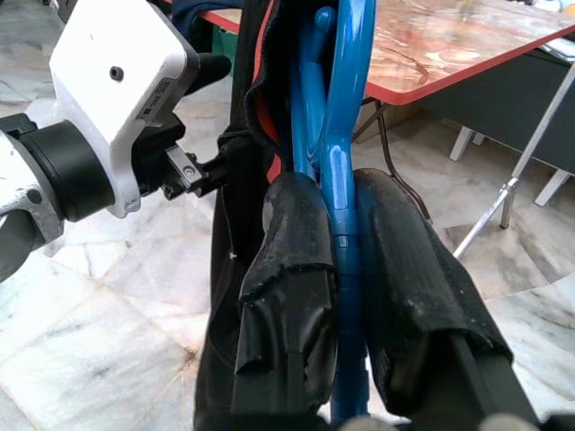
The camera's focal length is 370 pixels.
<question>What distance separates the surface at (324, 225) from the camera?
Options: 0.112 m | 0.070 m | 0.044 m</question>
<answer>0.070 m</answer>
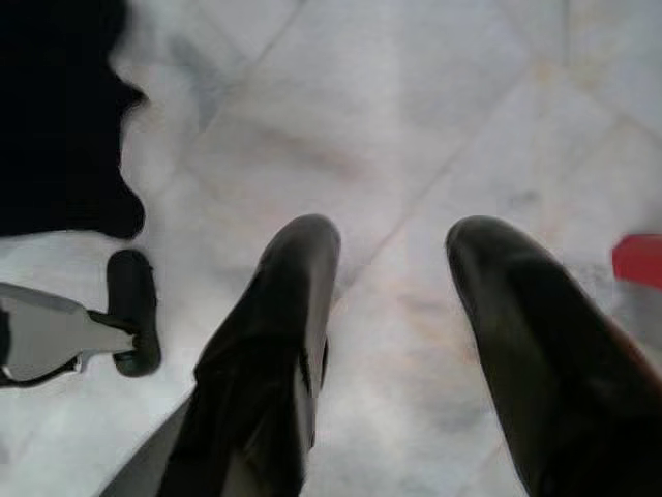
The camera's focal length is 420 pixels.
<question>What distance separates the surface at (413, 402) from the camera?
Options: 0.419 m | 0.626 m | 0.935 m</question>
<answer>0.626 m</answer>
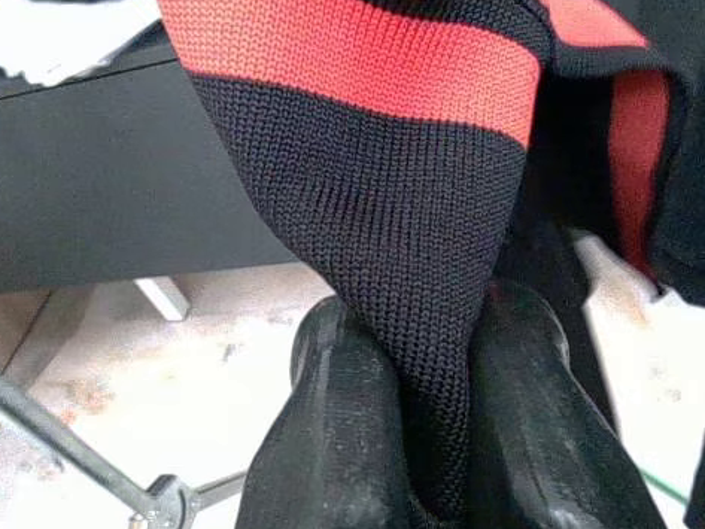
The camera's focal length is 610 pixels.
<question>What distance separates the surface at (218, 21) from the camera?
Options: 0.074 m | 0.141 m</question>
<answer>0.074 m</answer>
